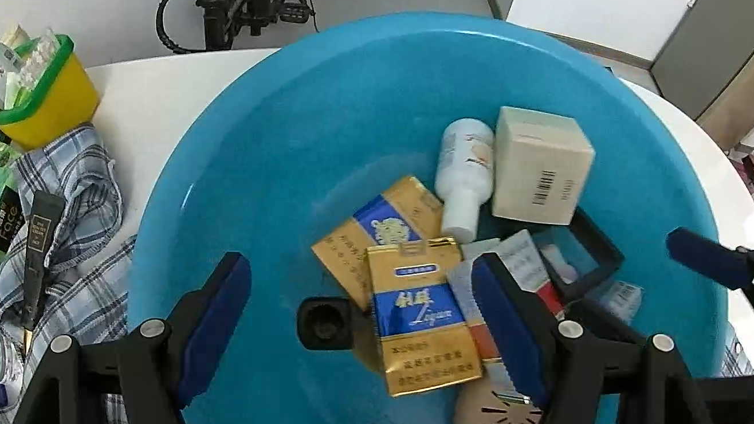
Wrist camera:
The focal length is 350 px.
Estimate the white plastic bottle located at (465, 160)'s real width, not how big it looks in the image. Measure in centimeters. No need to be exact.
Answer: 4
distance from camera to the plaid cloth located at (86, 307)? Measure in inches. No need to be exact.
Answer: 7
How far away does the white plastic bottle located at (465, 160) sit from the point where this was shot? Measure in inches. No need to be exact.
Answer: 9
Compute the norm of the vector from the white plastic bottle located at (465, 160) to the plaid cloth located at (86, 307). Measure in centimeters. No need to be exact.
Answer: 28
